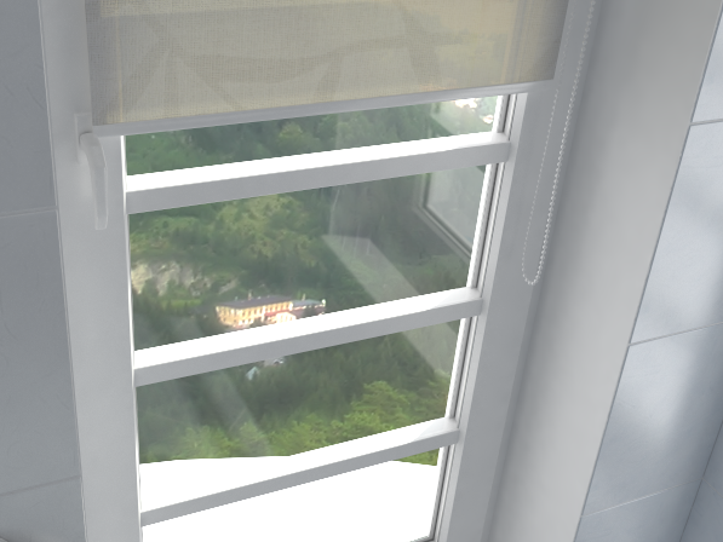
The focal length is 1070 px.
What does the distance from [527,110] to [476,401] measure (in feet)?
1.62

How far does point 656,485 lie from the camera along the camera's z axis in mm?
1715

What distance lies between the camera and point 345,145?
1.36 metres

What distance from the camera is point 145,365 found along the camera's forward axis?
4.57 feet

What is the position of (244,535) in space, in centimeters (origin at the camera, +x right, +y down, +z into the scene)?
(-18, 41, 165)

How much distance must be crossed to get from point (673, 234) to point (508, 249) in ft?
0.82

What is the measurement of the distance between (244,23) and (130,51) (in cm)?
13

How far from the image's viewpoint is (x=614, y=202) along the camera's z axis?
147 cm

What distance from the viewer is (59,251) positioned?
1.03 meters

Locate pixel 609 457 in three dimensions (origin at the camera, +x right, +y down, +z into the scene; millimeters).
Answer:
(379, 285, 1614)

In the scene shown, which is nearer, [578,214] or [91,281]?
[91,281]

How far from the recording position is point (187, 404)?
146 centimetres

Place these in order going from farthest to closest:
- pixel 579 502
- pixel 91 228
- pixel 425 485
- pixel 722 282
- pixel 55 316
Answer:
pixel 425 485 > pixel 579 502 > pixel 722 282 > pixel 91 228 > pixel 55 316

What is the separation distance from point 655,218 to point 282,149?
0.49 m

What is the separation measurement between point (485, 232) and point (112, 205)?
55 centimetres

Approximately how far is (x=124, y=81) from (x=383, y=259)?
0.47 meters

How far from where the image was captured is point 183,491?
154 cm

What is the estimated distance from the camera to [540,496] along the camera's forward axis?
1.76 metres

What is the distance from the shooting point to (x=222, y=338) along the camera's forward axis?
1.43 meters

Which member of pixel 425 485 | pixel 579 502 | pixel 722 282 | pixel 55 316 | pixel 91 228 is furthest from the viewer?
pixel 425 485

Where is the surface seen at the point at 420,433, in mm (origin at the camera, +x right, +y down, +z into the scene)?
(95, 261, 1707)

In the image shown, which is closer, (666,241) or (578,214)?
(666,241)

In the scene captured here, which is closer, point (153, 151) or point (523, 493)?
point (153, 151)
